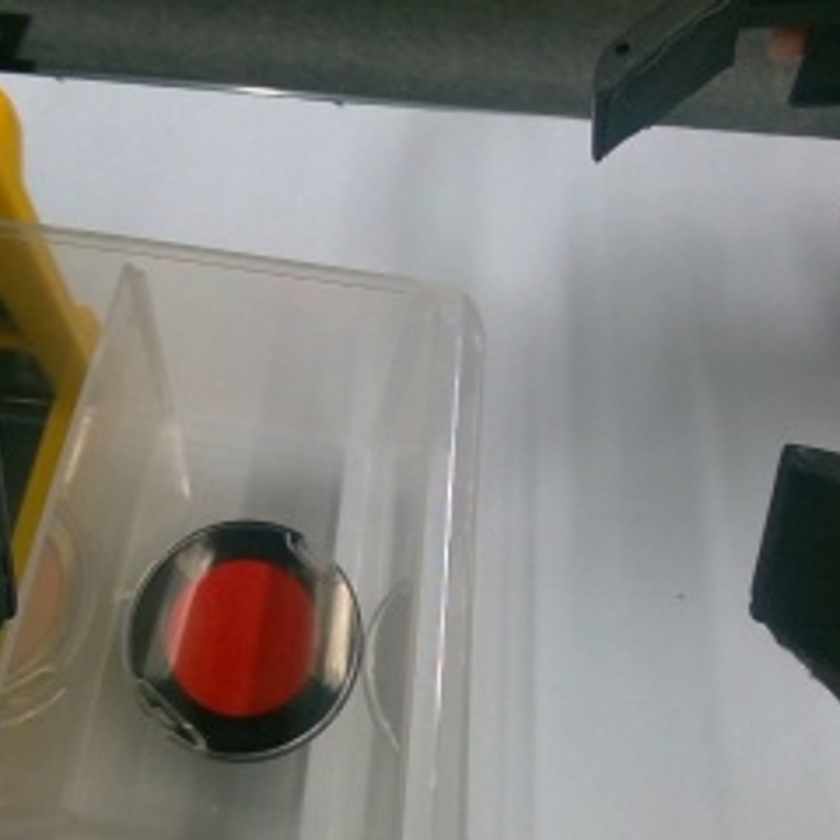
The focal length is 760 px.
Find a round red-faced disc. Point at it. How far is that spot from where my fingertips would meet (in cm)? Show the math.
Where the fingertips would meet: at (379, 470), depth: about 11.4 cm
Round red-faced disc: at (239, 628), depth: about 20.1 cm
Forward = object depth - fingertip depth = 20.1 - 11.4 = 8.7 cm
Right of the fingertips: about -3.0 cm
Down from the fingertips: about 4.8 cm
Total distance = sqrt(forward^2 + right^2 + down^2) = sqrt(8.7^2 + (-3.0)^2 + 4.8^2) = 10.4 cm
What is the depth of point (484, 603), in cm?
23.6
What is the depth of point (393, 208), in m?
0.304
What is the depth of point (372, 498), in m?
0.251
